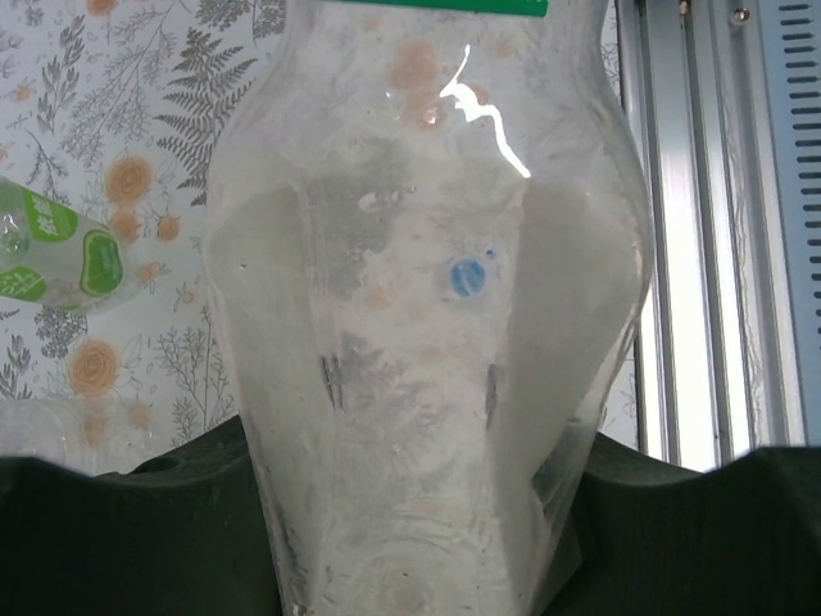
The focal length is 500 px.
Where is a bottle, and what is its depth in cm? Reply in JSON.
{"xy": [60, 257], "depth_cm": 30.2}
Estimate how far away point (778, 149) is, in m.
0.322
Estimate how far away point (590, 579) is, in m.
0.064
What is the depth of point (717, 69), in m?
0.338
